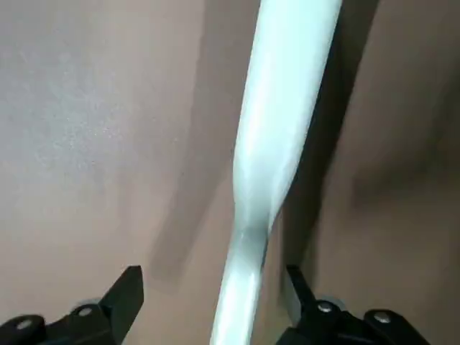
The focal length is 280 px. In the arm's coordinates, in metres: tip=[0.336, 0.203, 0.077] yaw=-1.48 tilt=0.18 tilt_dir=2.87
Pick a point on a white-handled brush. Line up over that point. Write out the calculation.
White-handled brush: pixel (295, 29)
Spot straight below the gripper: (226, 215)
Error right in the image ≈ 0.040 m
Error up in the image ≈ 0.126 m
Image right, in the arm's axes = (cos(yaw), sin(yaw)) = (cos(-1.48), sin(-1.48)) = (0.091, -0.996)
Image up, in the arm's axes = (-sin(yaw), cos(yaw)) = (0.996, 0.091)
Move = error right · image right + error up · image up = 0.040 · (0.091, -0.996) + 0.126 · (0.996, 0.091) = (0.129, -0.028) m
Goal = tip + move = (0.336, 0.203) + (0.129, -0.028) = (0.465, 0.175) m
Distance to move = √(0.129² + (-0.028)²) = 0.132 m
Lined up already (within 0.02 m)? 0.132 ≥ 0.02, so no
